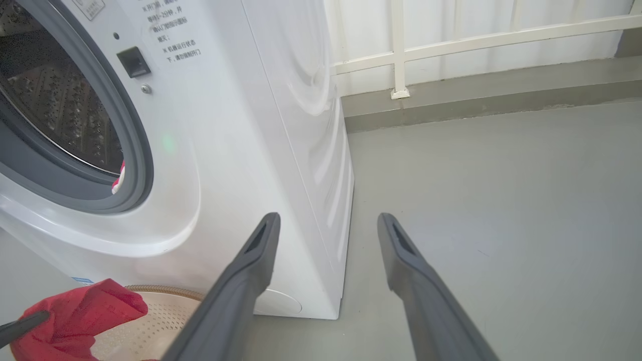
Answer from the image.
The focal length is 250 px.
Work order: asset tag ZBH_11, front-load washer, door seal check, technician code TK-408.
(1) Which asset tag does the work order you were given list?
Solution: ZBH_11
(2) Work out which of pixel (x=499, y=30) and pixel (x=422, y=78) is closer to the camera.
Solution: pixel (x=499, y=30)
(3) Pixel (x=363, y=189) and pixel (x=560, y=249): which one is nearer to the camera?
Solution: pixel (x=560, y=249)
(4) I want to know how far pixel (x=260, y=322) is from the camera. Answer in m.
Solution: 0.444
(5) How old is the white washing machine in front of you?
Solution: Can't tell from the photo
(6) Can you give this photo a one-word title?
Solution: Laundry
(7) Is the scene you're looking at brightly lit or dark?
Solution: Brightly lit
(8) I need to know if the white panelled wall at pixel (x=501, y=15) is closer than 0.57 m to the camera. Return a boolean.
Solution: false
